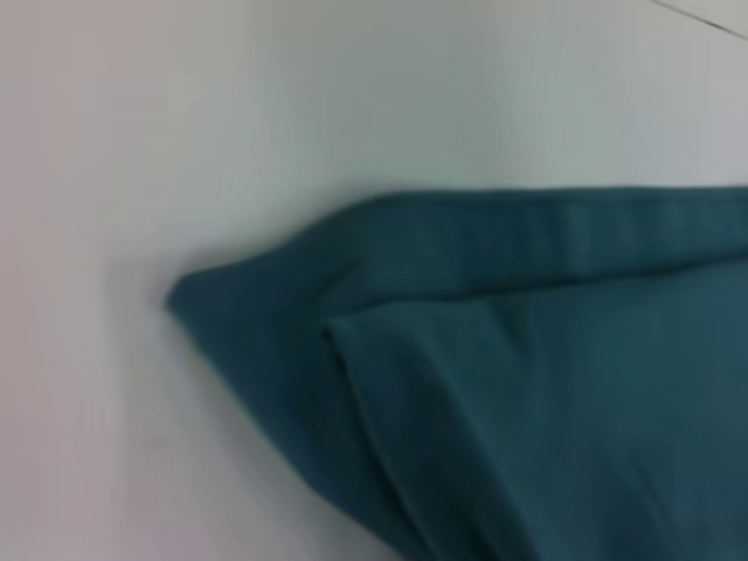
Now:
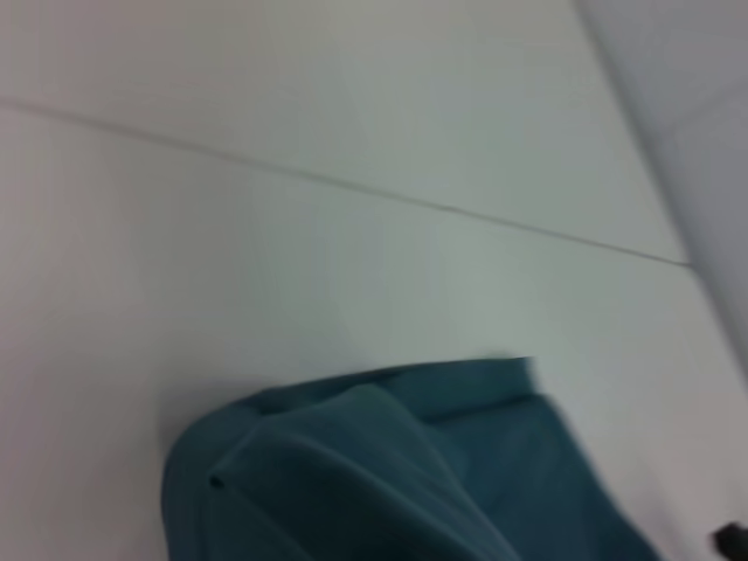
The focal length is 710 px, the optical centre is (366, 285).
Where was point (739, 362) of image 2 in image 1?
out of view
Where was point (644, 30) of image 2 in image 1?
out of view
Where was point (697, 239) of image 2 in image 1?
out of view
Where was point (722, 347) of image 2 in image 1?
out of view
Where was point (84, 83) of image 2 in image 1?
out of view
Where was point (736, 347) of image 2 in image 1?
out of view
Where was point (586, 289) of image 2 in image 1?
out of view
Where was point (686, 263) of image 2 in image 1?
out of view
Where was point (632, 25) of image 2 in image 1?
out of view
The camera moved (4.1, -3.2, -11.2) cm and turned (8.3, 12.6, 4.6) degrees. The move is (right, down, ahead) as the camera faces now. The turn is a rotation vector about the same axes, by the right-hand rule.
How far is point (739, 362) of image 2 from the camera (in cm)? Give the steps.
In image 1: out of view, so can't triangulate
Depth: about 87.8 cm
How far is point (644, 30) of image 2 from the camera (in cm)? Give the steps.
In image 1: out of view, so can't triangulate
Depth: about 97.4 cm
